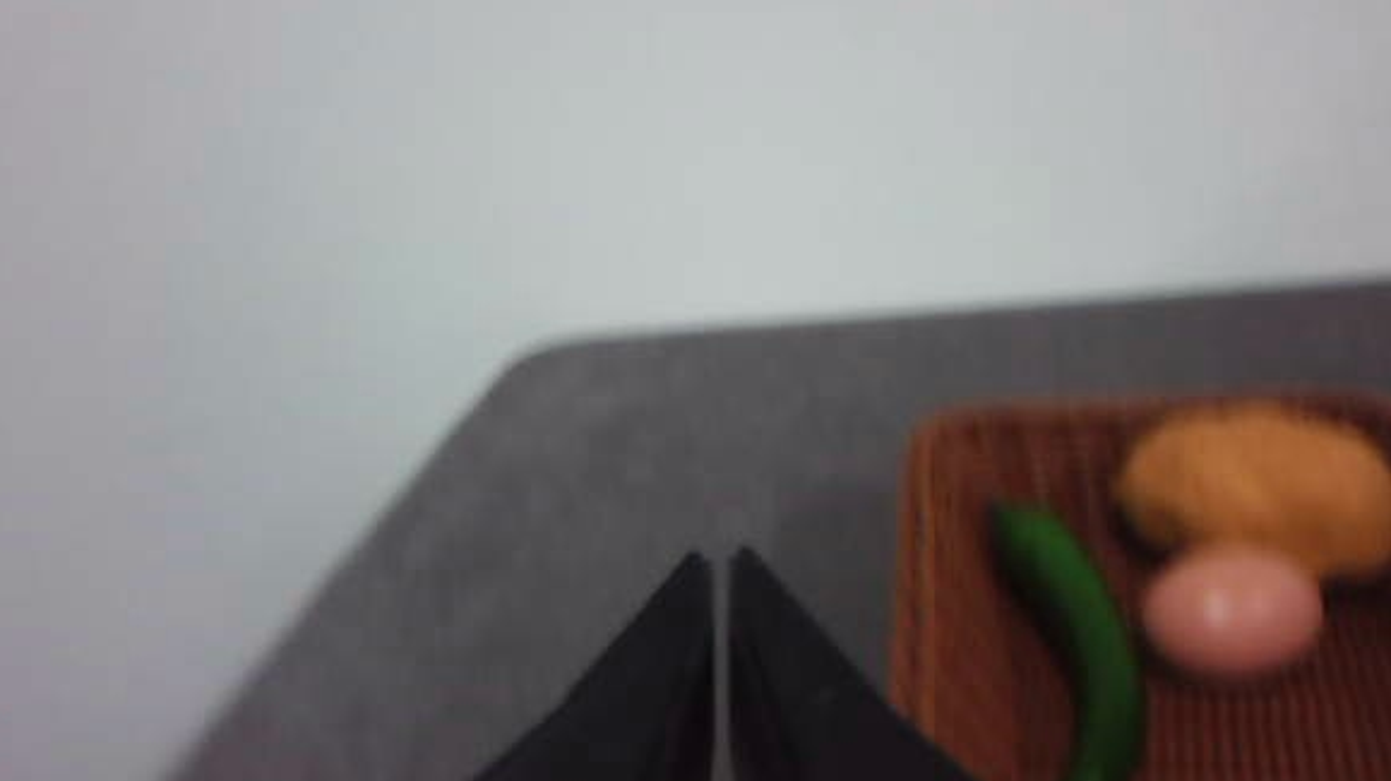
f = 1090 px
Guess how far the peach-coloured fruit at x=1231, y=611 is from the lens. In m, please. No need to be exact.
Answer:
Looks like 0.35 m.
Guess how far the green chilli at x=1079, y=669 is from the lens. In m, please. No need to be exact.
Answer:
Looks like 0.36 m.
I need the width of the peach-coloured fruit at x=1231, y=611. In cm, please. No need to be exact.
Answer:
Close to 4 cm.
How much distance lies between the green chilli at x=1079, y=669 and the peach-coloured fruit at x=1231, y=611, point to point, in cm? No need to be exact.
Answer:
5 cm or so.
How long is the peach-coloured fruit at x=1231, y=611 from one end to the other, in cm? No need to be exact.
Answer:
About 6 cm.
